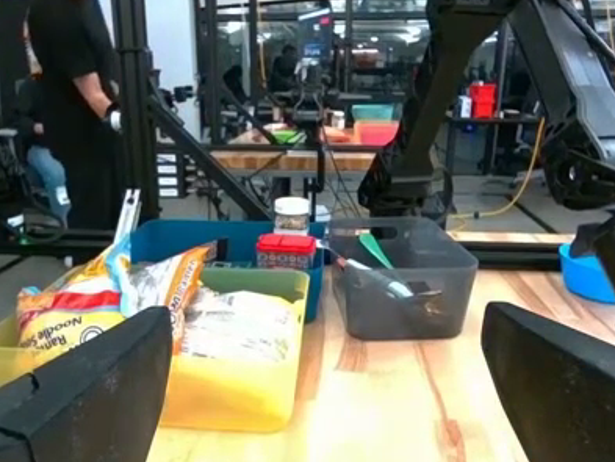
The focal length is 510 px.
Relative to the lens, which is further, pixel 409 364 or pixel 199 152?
pixel 199 152

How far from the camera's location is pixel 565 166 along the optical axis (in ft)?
1.246

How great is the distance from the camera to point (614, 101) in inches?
15.22

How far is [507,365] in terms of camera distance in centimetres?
10.1

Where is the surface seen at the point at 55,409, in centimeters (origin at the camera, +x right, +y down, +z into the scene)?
(-3.2, 2.3, 6.3)

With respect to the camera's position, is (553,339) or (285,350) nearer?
(553,339)

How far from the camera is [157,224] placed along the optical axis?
0.698m

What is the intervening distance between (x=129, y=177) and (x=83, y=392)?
719 millimetres

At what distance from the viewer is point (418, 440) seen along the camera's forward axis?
1.259 feet

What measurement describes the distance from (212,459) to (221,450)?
11 mm

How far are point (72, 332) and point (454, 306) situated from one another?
345mm

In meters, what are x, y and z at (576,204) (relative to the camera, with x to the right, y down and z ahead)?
(0.194, -0.019, 0.374)

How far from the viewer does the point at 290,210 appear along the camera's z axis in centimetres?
65.3

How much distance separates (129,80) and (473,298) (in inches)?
21.08

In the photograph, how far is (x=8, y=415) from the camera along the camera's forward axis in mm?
61

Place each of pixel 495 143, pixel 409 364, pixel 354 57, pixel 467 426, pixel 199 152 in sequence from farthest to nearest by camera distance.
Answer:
pixel 495 143, pixel 354 57, pixel 199 152, pixel 409 364, pixel 467 426

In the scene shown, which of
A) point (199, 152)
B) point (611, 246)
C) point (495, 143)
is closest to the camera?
point (611, 246)

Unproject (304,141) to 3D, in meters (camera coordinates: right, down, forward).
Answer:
(-0.014, -0.336, 1.944)

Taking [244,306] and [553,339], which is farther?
[244,306]

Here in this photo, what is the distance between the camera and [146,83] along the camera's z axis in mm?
697

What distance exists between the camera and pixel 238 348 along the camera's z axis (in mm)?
362

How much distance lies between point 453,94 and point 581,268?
27.1cm

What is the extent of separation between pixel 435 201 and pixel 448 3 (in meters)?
0.314
